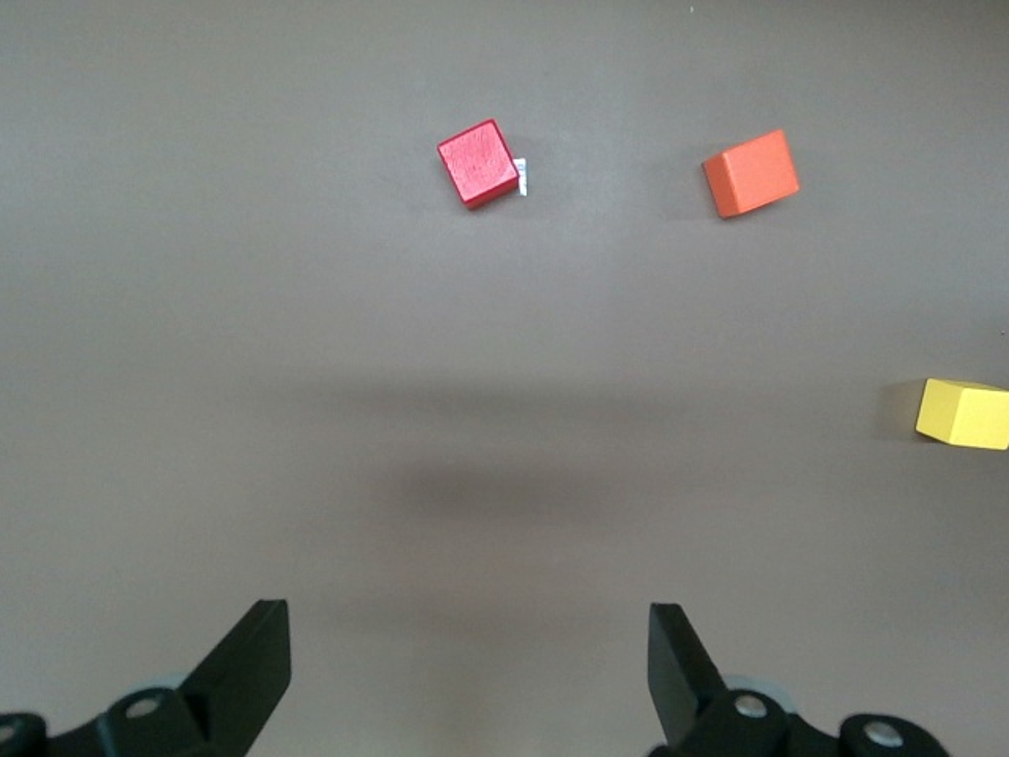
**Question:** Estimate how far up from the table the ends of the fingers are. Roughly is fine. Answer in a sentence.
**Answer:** The fingertips are 0.39 metres off the table.

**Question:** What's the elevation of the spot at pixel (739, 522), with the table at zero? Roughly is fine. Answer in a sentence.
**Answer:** Relative to the table, the height of the spot at pixel (739, 522) is 0.00 metres.

